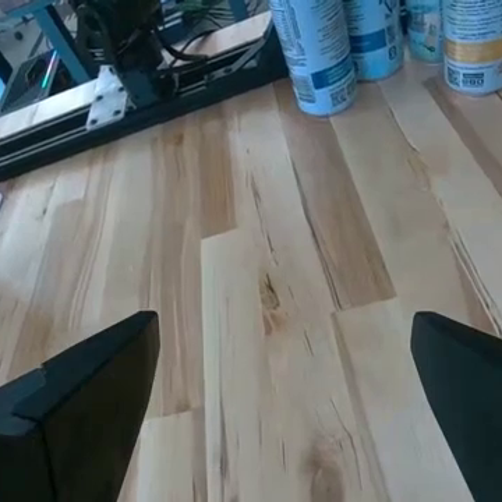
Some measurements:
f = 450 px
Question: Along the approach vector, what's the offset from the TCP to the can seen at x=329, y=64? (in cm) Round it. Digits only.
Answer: 33

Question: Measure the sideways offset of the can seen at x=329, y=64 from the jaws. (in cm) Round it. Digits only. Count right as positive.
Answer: +6

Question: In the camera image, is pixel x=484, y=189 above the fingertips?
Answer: yes

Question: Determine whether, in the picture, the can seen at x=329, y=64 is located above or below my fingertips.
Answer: above

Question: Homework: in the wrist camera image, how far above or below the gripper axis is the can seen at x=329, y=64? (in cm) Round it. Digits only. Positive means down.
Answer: -8

